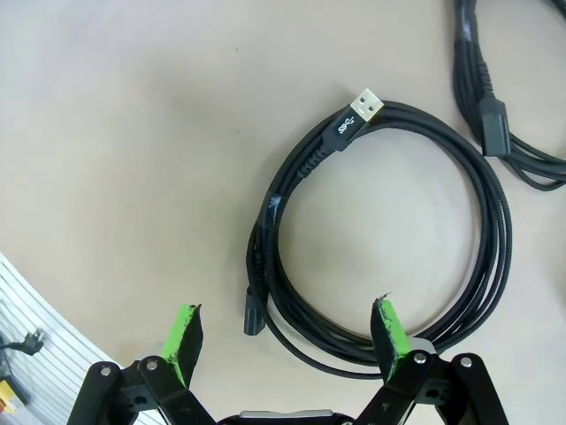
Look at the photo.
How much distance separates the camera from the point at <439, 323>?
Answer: 20 cm.
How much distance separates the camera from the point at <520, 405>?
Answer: 23 cm.
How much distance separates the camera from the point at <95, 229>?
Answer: 20 cm.
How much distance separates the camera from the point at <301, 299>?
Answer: 20 cm.
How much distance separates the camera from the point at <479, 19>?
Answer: 15 cm.
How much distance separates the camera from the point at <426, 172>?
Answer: 18 cm.
